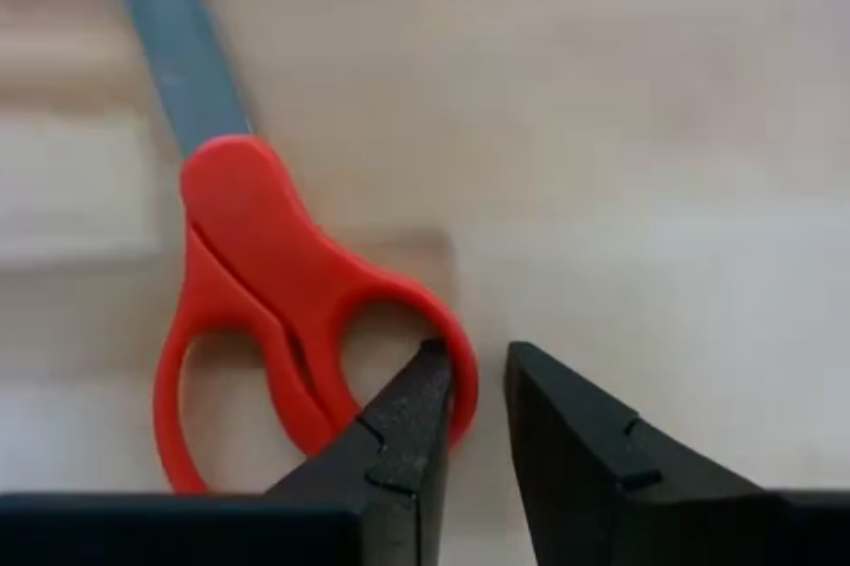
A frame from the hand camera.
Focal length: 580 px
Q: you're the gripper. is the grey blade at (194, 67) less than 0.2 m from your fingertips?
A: yes
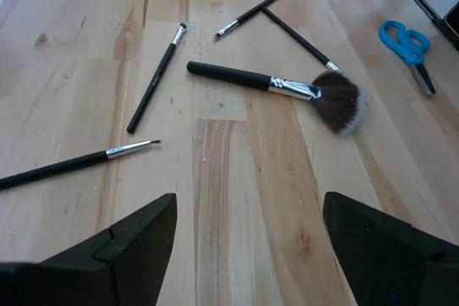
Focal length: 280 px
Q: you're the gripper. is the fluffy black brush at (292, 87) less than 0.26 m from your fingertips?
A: yes
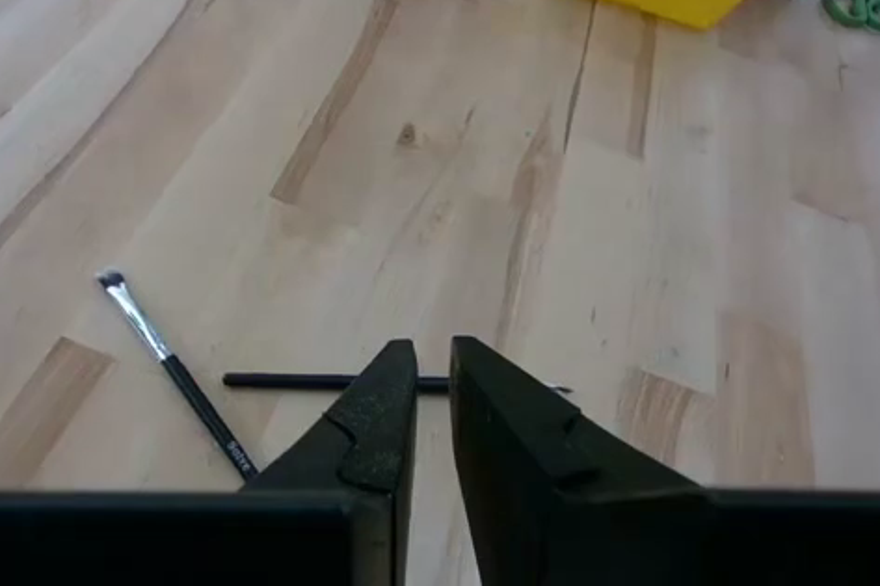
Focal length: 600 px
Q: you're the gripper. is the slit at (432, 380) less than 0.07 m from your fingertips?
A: no
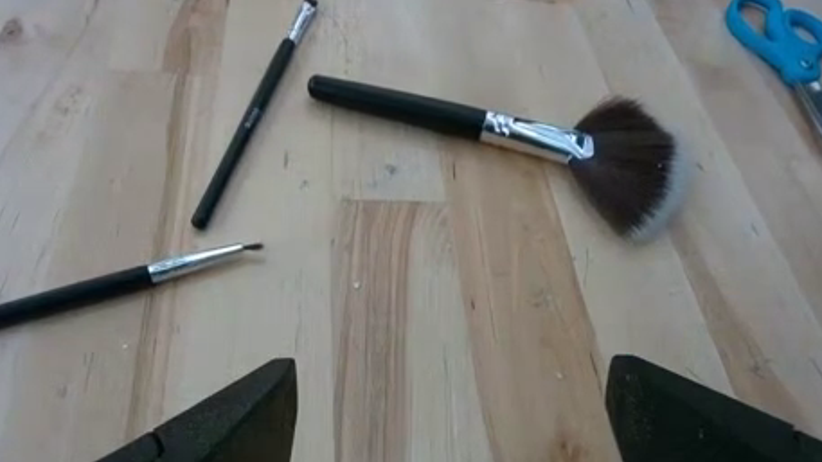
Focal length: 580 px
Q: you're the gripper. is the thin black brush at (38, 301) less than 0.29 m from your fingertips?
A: yes
